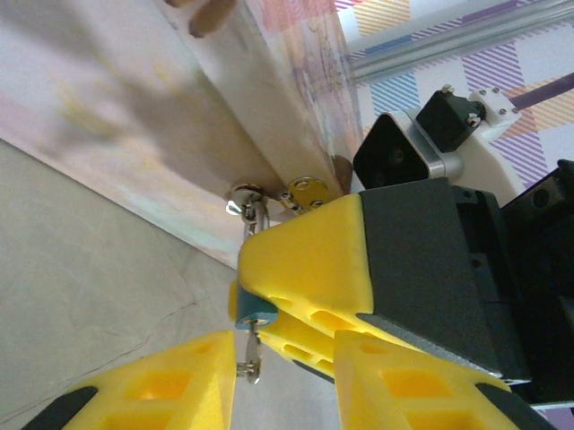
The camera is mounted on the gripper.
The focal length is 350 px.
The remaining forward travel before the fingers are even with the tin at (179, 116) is 2.8 centimetres.
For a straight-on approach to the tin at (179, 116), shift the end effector 2.8 centimetres left and 5.5 centimetres up.
